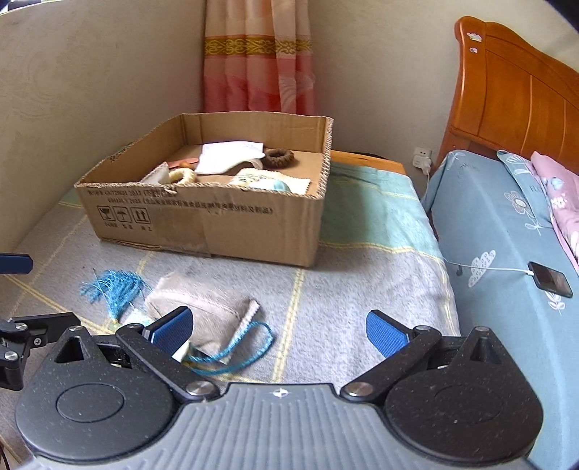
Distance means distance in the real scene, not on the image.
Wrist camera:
The point at 241,75 and the point at 370,130 are 65.8 cm apart.
The point at 254,267 and the point at 290,65 are 73.4 cm apart.
The point at 219,140 and the point at 113,59 are 31.3 cm apart.
The point at 219,140 has a depth from the camera of 41.5 cm.
The estimated depth of the point at 254,267 from the camera is 24.3 cm.
The difference in camera distance, the point at 436,208 minus the point at 241,75, is 25.0 cm.
